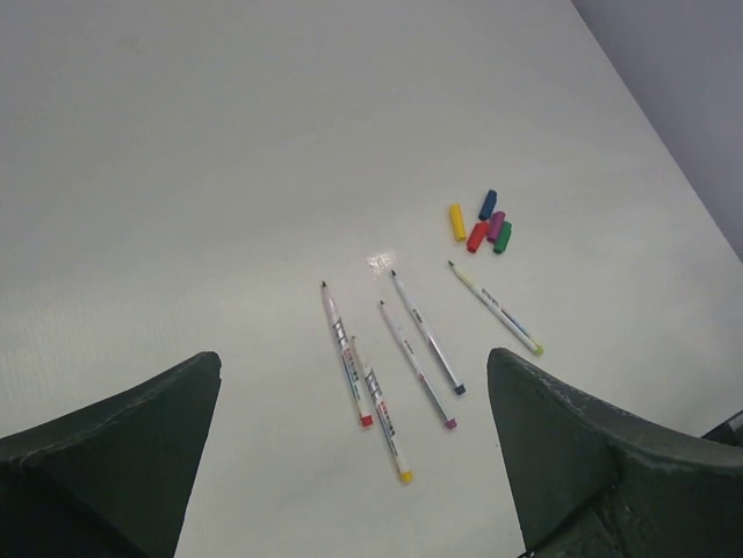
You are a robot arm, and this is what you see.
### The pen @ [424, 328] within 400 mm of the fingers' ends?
yes

